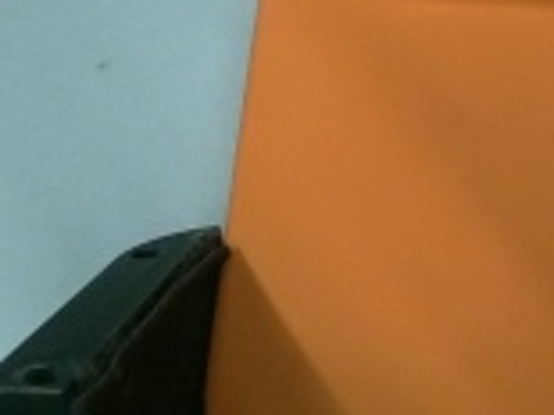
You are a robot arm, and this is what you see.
Q: Distance between the surface at (237, 209) and the surface at (91, 37) please
a: 2.0 in
b: 3.1 in
c: 1.2 in
d: 5.1 in
A: a: 2.0 in
Q: Distance between the surface at (495, 116) and the surface at (391, 373) please
a: 0.4 in
b: 0.7 in
c: 1.2 in
A: c: 1.2 in
Q: Distance between the surface at (244, 280) and the surface at (191, 37) please
a: 1.9 in
b: 1.0 in
A: a: 1.9 in
Q: How much distance separates the camera from the surface at (69, 55)?
a: 4.9 in
b: 28.4 in
c: 15.9 in
d: 8.8 in
A: a: 4.9 in
Q: In this image, which is closer: the surface at (191, 37) or the surface at (244, 280)?
a: the surface at (244, 280)
b: the surface at (191, 37)
A: a: the surface at (244, 280)
Q: Depth-wise, how much farther is the surface at (91, 37) than the surface at (495, 116)?
a: 0.7 in
b: 1.6 in
A: b: 1.6 in
